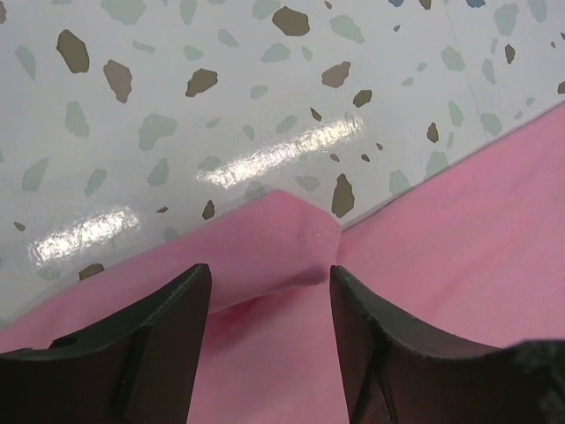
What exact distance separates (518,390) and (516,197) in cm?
24.0

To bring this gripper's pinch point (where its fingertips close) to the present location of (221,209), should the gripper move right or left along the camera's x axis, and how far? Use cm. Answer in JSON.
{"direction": "left", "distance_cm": 2.8}

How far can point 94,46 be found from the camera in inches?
6.54

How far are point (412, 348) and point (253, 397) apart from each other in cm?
15.8

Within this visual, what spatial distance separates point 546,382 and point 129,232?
0.176 metres

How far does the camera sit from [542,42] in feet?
0.775

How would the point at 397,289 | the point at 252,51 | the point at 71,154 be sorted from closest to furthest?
the point at 71,154
the point at 252,51
the point at 397,289

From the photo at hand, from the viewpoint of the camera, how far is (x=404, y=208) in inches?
8.34

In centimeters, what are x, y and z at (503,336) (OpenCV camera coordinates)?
(15.0, 8.5, 23.6)

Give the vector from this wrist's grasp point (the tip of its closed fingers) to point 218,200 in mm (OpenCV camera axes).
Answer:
(-29, -32, 36)

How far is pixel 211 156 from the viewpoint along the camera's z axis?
0.183 m

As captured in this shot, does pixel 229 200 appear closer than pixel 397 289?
Yes

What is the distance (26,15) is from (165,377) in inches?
6.91

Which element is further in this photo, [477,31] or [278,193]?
[477,31]

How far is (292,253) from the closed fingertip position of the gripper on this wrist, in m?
0.031

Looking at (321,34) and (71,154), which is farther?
(321,34)

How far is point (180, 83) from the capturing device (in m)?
0.177

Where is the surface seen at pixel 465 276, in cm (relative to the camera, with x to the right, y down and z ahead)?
(11.8, 4.1, 22.7)

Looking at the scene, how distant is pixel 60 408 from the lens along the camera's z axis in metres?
0.054

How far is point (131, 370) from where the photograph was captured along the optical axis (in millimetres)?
73

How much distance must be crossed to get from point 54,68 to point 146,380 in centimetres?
15.7

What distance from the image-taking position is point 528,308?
0.242 meters

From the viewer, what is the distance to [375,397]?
0.080 metres

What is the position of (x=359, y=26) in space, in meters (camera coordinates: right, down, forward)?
(0.042, -0.111, 0.201)

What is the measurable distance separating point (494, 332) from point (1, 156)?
306 mm

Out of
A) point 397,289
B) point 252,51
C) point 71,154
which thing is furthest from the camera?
point 397,289

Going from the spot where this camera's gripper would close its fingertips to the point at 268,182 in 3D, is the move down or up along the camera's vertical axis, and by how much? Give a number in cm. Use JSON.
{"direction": "up", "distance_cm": 4.2}
